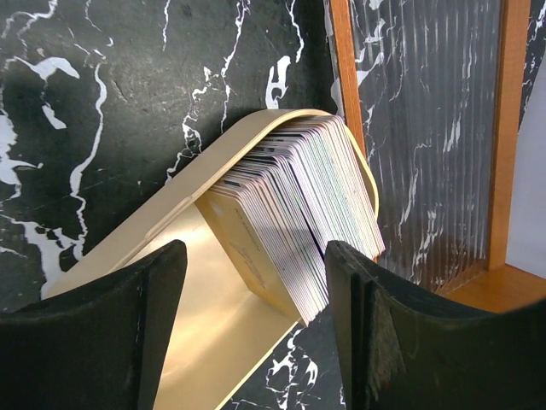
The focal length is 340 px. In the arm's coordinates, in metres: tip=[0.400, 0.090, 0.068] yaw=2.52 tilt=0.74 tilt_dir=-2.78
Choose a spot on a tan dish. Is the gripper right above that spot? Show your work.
Tan dish: pixel (226, 330)
Spot straight below the gripper: (255, 246)
Error right in the image ≈ 0.002 m
Error up in the image ≈ -0.075 m
Image right, in the arm's axes = (cos(yaw), sin(yaw)) = (cos(2.52), sin(2.52)) = (-0.813, 0.582)
Image up, in the arm's axes = (-sin(yaw), cos(yaw)) = (-0.582, -0.813)
Move = error right × image right + error up × image up = 0.002 × (-0.813, 0.582) + (-0.075) × (-0.582, -0.813) = (0.042, 0.062) m
Goal = tip + move = (0.400, 0.090) + (0.042, 0.062) = (0.442, 0.152) m
Distance to move = √(0.042² + 0.062²) = 0.075 m
Lined up (within 0.02 m)? 0.075 ≥ 0.02, so no
